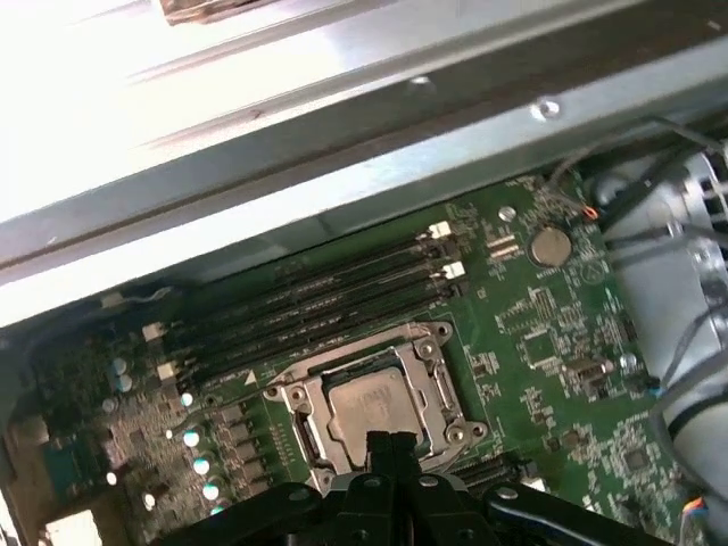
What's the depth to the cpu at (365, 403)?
roughly 9 inches
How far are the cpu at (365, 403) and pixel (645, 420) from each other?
roughly 6 inches
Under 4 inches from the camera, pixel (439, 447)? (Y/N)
N
